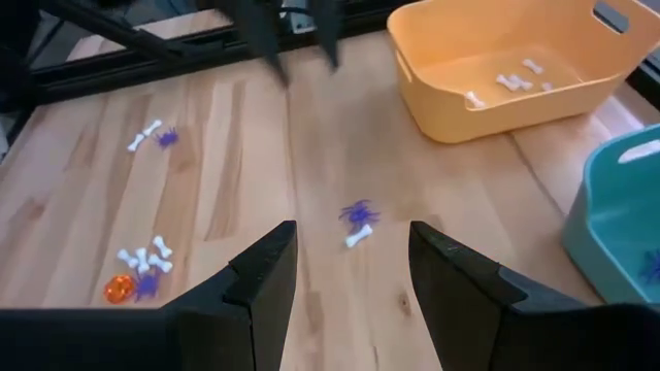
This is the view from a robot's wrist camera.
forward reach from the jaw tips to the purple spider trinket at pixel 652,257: 0.103 meters
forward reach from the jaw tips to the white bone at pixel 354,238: 0.150 meters
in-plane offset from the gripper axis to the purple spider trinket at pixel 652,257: right: 0.217 meters and down: 0.074 meters
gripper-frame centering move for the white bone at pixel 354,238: right: 0.012 meters and down: 0.086 meters
